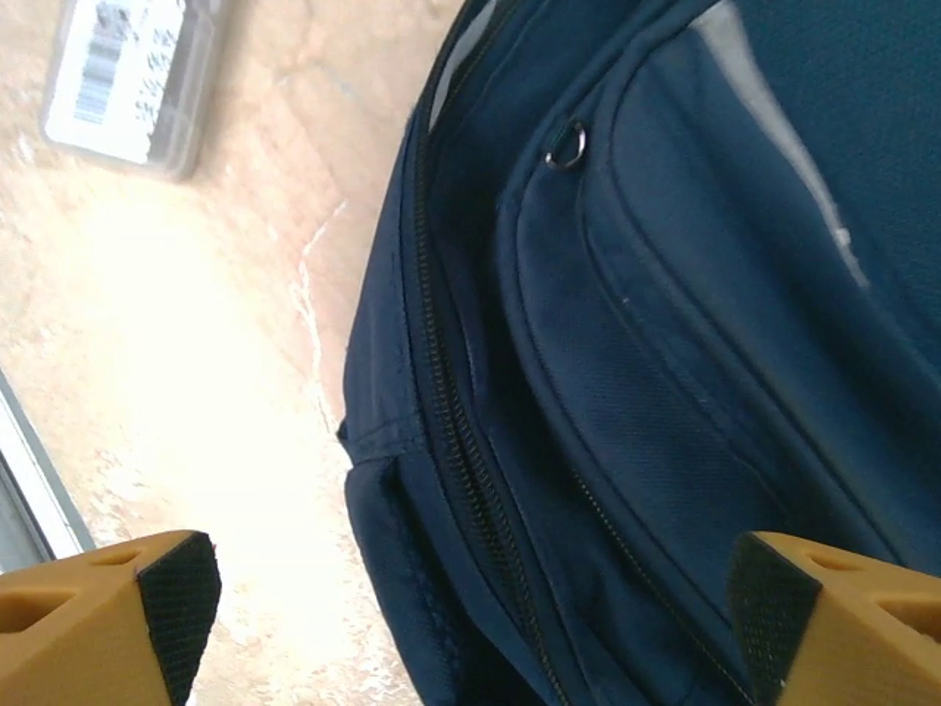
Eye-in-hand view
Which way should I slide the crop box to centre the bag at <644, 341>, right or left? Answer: right
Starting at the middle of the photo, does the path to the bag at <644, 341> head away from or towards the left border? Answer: away from
